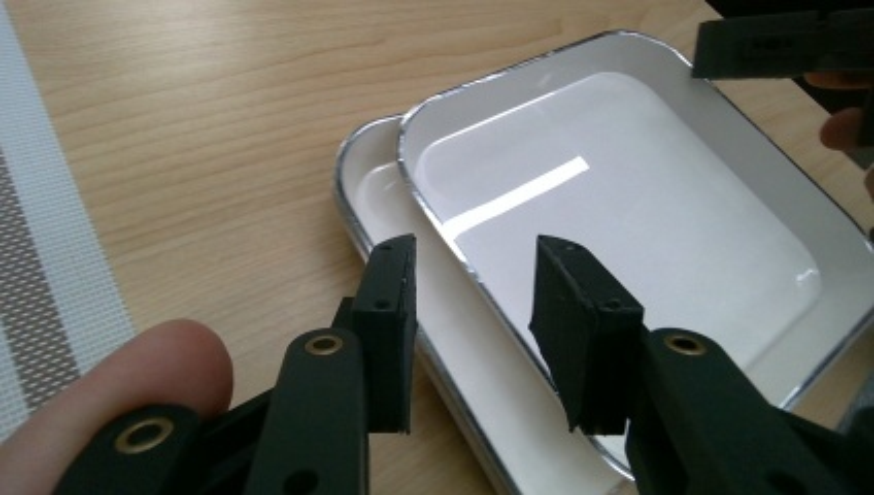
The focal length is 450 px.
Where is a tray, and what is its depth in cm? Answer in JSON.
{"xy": [586, 149], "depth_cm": 21.1}
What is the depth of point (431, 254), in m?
0.17
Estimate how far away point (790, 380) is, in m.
0.16
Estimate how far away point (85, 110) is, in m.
0.15
